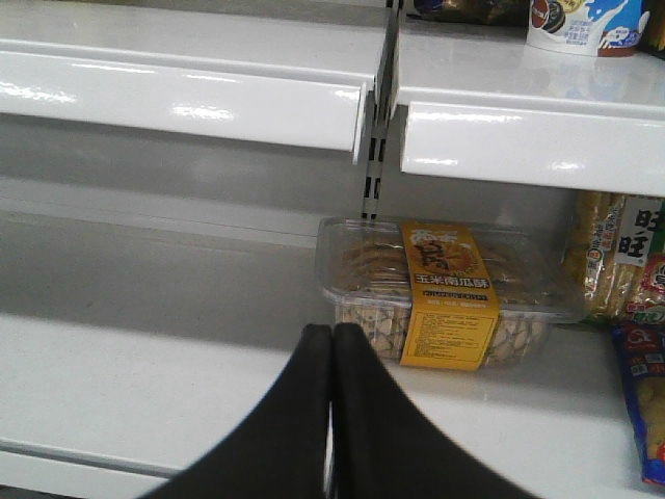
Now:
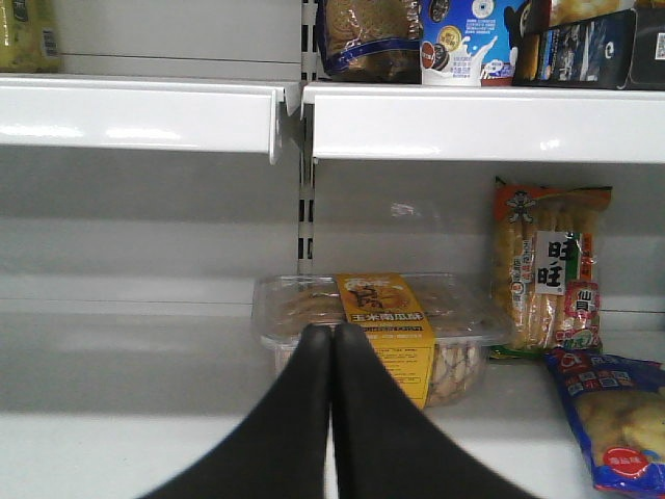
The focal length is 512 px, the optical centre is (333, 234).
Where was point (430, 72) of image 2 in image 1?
[540, 32]
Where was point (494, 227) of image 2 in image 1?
hidden
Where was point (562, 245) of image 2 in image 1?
[653, 215]
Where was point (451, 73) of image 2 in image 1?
[565, 38]
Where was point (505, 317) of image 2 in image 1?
[575, 289]
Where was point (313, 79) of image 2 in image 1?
[399, 10]
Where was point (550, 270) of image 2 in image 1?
[634, 240]
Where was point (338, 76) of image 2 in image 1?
[430, 15]
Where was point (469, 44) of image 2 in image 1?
[592, 6]
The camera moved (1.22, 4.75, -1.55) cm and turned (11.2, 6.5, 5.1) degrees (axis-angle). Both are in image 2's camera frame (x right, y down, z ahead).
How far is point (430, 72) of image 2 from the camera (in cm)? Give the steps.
In image 1: (540, 32)
Lens distortion: small
Without the rotation = (540, 32) rotated by (-11.2, -6.5, -5.1) degrees = (453, 132)
Disparity in y = 132 − 72 = 60 px
Pixels from centre = 132 − 234 = -102 px
Depth = (focal length × move down − pixels from centre × move ahead) ÷ disparity = (512 × 4.75 − (-102) × (-1.55)) ÷ 60 = (2432 − 158.1) ÷ 60 = 2273.9 ÷ 60 = 37.9 cm
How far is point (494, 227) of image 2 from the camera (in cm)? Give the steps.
In image 1: hidden, so can't triangulate
Estimated depth ≈ 62.7 cm
